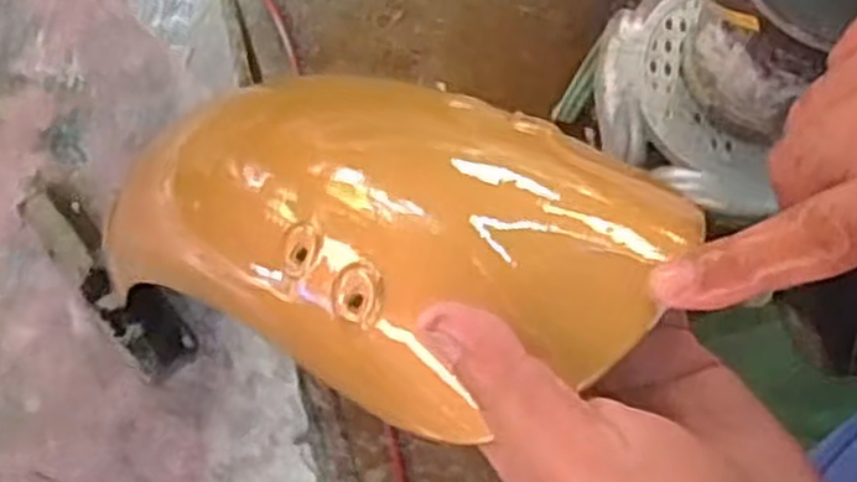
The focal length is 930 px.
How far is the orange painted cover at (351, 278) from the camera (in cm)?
37.1
